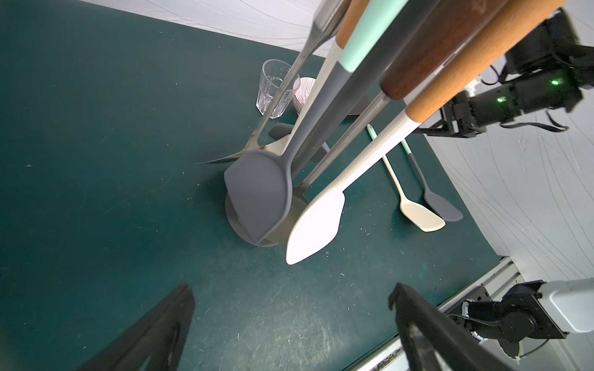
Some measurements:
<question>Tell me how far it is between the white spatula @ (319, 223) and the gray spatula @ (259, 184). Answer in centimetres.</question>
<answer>8.7</answer>
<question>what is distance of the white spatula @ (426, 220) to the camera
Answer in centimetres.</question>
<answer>48.5</answer>
